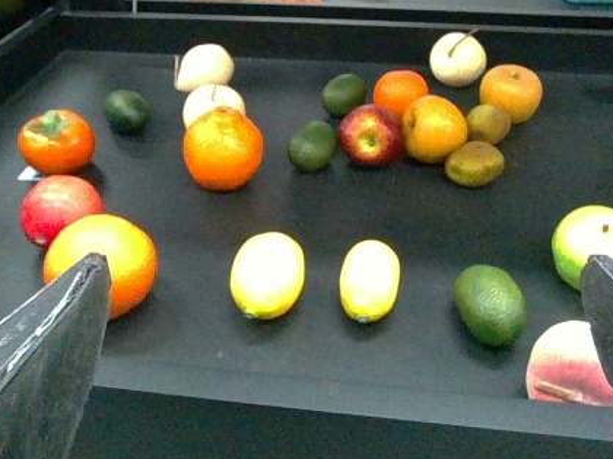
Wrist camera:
Input: A lid slides in horizontally and hides the green apple @ (600,241) only after hiding the avocado. From which side of the image does it enter: right or left?
Output: Left
Input: Sorting detections by x ascending, would the avocado come before or after an object sitting exactly at the image centre?
Output: After
Input: Once the picture is given a quarter turn to the right, is the red apple @ (60,210) positioned higher or lower than the green apple @ (600,241)?
Output: Higher
Input: In a coordinate system for this image where y increases upward, would the red apple @ (60,210) get a higher y value than the avocado?
Output: Yes
Input: To centre the red apple @ (60,210) in the shot, which way should the camera pan, left or right?
Output: Left
